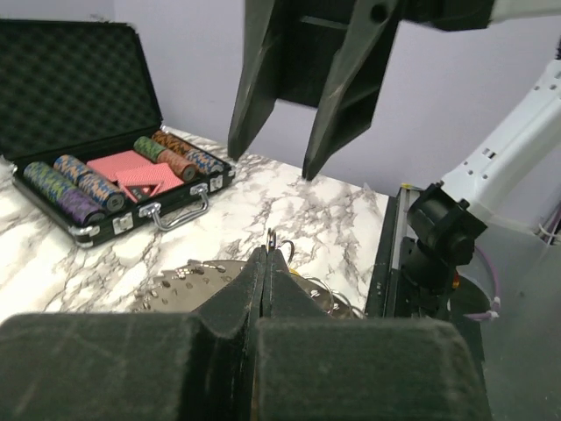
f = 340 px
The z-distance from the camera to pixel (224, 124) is 837 mm.
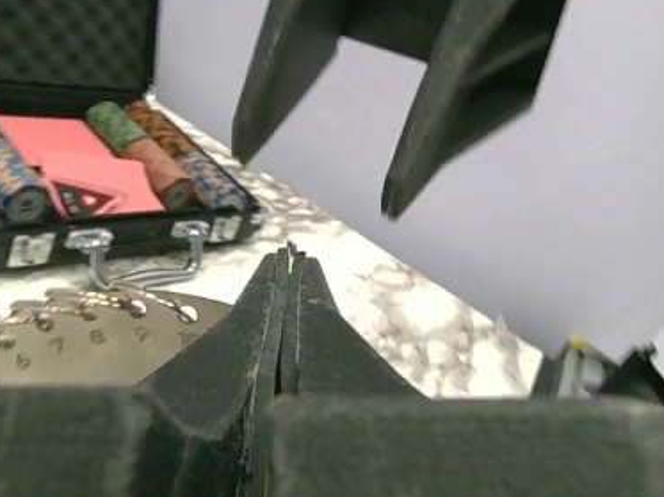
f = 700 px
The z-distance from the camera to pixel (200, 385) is 82 mm.
